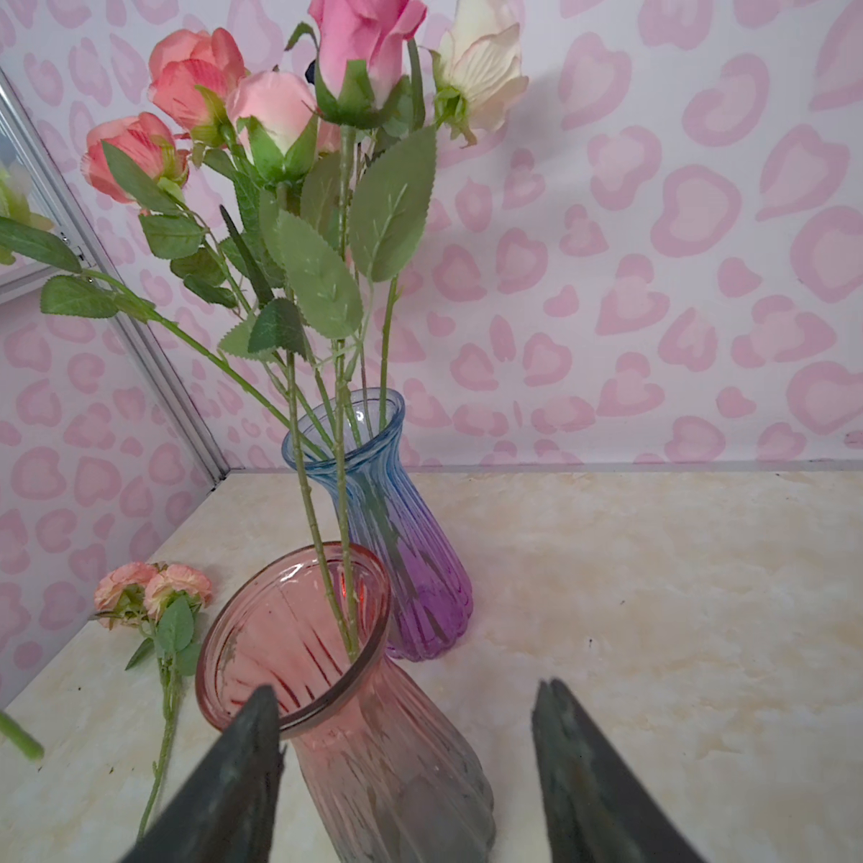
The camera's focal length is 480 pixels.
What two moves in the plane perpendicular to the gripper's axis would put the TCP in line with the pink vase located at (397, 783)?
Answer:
It's 0.002 metres to the left and 0.175 metres down.
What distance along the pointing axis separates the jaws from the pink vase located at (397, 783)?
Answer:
Still 0.085 metres.
